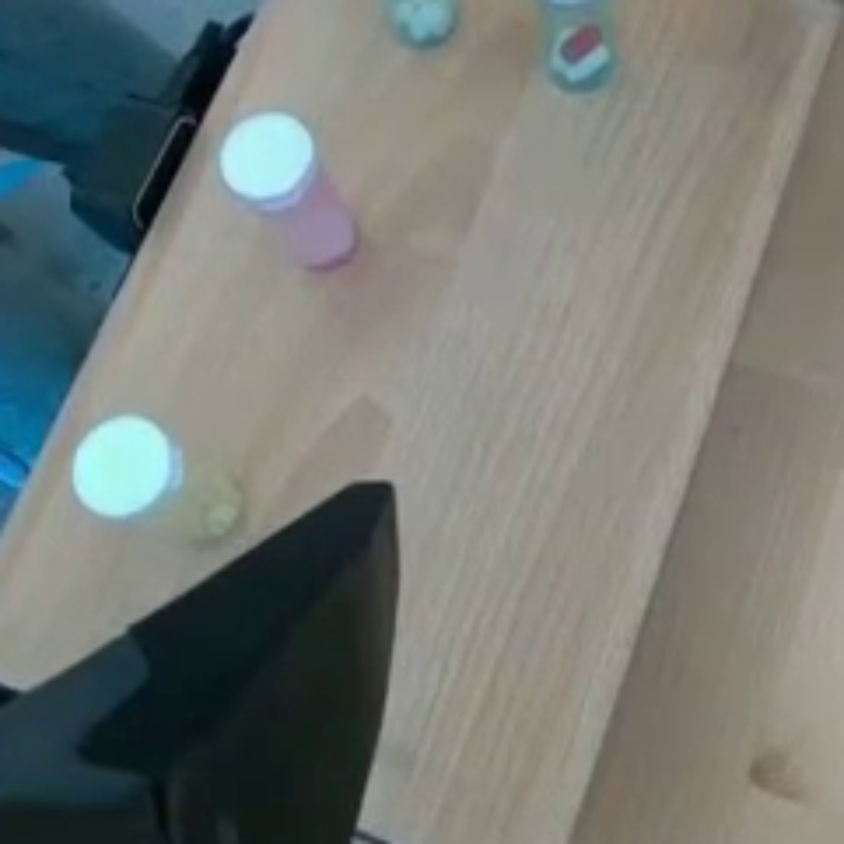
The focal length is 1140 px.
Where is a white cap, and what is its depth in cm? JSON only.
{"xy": [127, 467], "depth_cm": 29.2}
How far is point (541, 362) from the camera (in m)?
0.358
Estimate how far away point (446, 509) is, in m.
0.345
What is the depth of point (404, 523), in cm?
34.5
